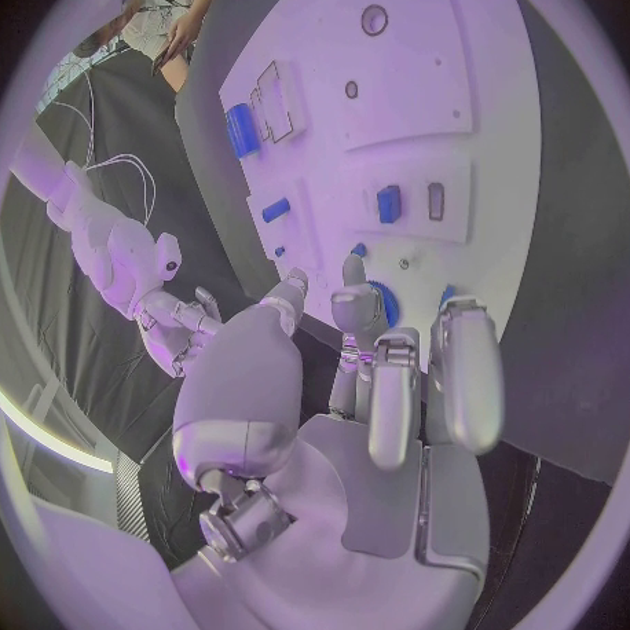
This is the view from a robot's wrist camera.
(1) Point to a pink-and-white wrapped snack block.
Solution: not in the image
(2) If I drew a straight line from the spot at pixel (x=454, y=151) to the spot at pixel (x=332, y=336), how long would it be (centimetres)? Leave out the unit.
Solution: 32
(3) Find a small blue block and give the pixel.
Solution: (x=387, y=204)
